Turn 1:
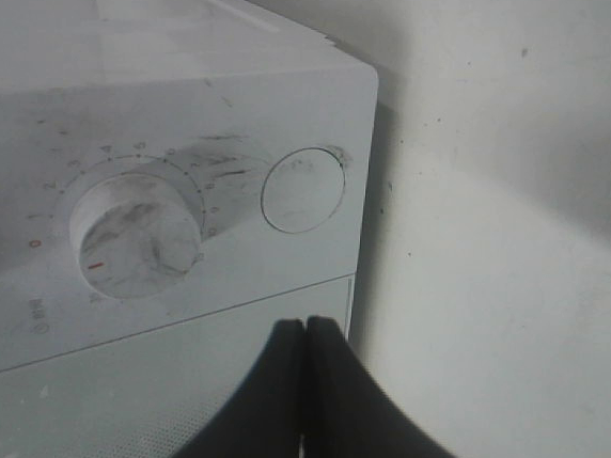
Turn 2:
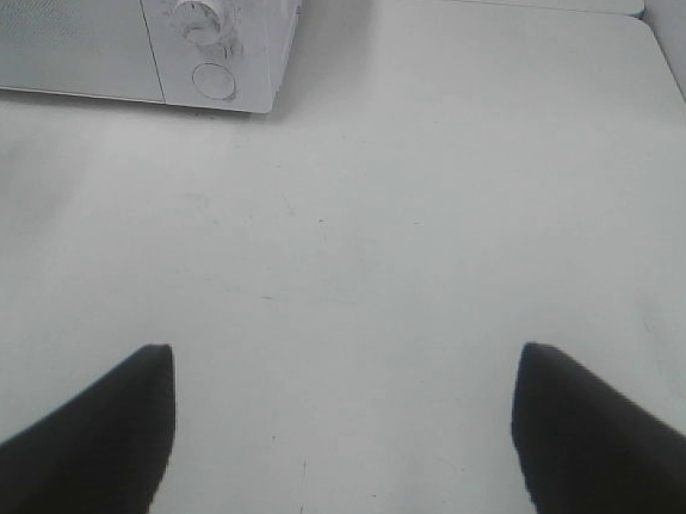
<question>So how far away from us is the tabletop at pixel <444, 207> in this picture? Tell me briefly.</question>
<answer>Approximately 48.1 cm.</answer>
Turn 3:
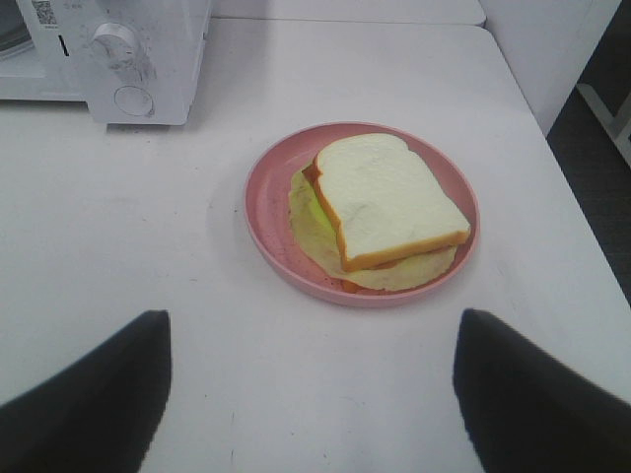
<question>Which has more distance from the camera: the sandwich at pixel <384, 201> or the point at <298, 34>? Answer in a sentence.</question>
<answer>It would be the point at <298, 34>.</answer>
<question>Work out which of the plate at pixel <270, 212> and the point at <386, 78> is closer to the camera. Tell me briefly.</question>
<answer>Should be the plate at pixel <270, 212>.</answer>
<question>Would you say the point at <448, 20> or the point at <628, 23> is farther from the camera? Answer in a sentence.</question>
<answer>The point at <628, 23> lies farther out.</answer>
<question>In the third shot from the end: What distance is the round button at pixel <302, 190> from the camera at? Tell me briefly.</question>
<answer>20.0 cm.</answer>
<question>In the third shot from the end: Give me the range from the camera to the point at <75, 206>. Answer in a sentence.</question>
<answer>The depth is 16.2 cm.</answer>
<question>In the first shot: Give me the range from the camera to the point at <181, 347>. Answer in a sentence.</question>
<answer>The depth is 21.0 cm.</answer>
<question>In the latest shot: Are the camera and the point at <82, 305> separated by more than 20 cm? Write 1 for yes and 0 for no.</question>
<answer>1</answer>
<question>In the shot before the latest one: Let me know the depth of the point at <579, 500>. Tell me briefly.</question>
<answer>9.6 cm.</answer>
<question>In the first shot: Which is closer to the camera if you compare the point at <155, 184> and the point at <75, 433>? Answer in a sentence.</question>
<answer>The point at <155, 184> is nearer.</answer>
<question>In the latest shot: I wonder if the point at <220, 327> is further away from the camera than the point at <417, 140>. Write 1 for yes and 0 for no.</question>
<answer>0</answer>
